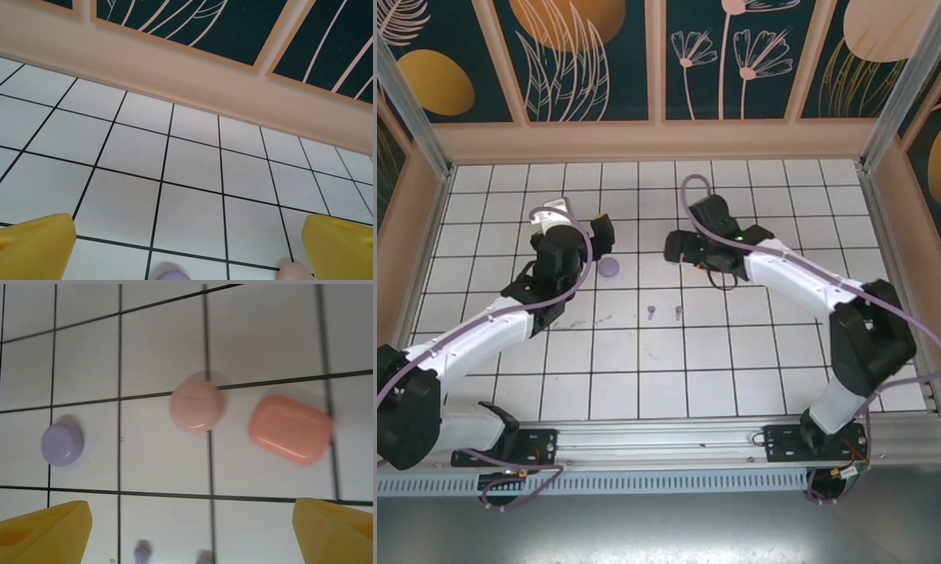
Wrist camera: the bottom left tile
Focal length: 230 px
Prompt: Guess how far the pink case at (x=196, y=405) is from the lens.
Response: About 20.1 centimetres

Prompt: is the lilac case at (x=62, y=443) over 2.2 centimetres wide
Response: Yes

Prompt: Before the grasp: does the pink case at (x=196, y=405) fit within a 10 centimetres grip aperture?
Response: Yes

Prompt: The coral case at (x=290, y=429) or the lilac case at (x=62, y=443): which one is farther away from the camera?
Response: The lilac case

